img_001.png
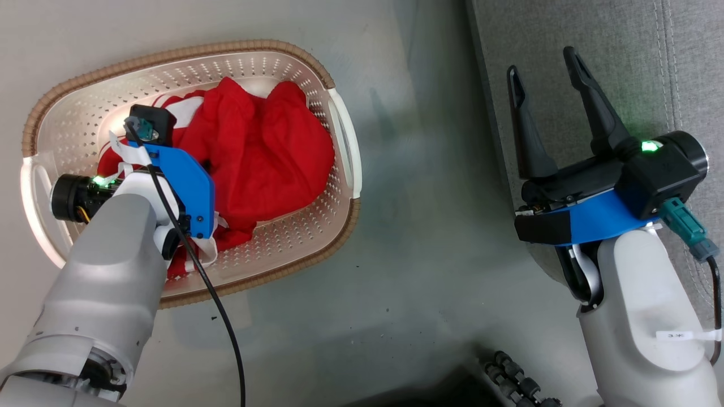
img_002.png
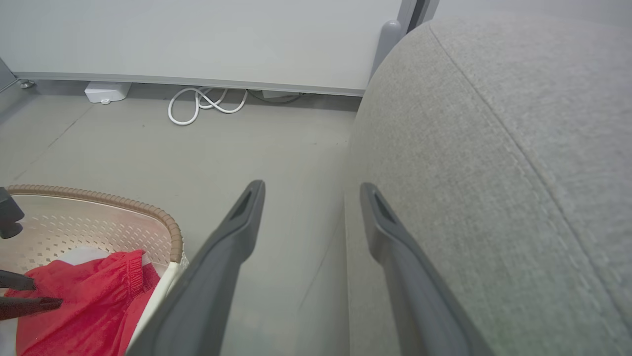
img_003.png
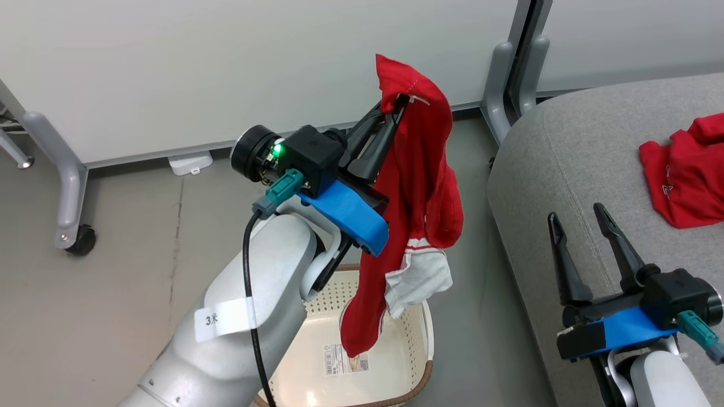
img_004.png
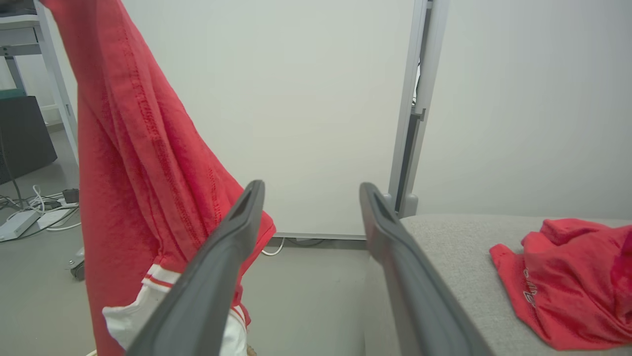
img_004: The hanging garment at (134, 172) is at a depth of 16 centimetres.
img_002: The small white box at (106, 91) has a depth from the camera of 62 centimetres.
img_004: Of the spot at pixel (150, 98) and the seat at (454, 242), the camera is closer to the spot at pixel (150, 98).
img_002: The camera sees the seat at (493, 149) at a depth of 11 centimetres.
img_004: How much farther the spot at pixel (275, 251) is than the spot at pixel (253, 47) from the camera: 25 centimetres.
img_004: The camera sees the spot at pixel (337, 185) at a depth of 75 centimetres.
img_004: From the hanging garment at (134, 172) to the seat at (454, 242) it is 41 centimetres.
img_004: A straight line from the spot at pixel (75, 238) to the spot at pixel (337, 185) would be 105 centimetres long.
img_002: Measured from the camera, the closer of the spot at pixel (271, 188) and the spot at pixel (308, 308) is the spot at pixel (308, 308).
